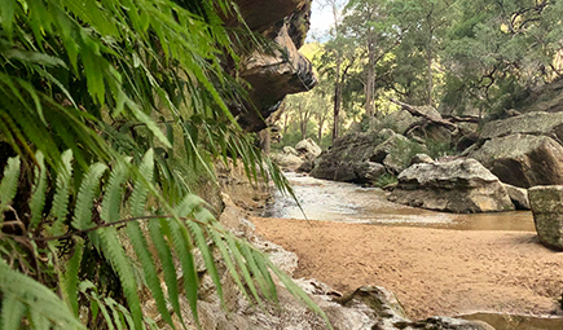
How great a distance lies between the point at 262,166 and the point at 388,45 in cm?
2589

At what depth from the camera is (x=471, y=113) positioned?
22196mm

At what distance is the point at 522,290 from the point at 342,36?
2330cm

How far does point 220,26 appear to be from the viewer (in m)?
1.50

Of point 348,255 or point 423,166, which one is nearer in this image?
point 348,255

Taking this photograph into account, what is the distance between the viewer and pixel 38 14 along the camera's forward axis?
50cm

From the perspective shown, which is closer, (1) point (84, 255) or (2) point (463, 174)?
(1) point (84, 255)

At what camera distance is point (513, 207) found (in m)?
11.4

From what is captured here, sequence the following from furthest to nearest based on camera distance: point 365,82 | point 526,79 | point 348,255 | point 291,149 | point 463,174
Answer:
point 291,149, point 365,82, point 526,79, point 463,174, point 348,255

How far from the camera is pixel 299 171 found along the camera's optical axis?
85.1 ft

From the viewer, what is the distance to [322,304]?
3542mm

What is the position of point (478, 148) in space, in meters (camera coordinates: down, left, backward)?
(-0.61, -6.81, -16.06)

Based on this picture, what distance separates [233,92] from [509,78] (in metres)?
20.6

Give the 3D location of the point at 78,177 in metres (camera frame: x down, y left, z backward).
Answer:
(0.02, 0.37, -0.80)

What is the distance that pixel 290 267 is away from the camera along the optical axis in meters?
5.32

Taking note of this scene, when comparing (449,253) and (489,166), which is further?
(489,166)

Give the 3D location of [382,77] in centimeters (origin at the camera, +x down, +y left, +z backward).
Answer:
(-527, -597, -2708)

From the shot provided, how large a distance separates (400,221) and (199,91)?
881cm

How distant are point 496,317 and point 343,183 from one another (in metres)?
14.7

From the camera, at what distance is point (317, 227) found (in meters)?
8.16

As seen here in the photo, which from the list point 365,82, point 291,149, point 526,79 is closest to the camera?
point 526,79

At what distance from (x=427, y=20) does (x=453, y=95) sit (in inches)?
185

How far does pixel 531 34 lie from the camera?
16446mm
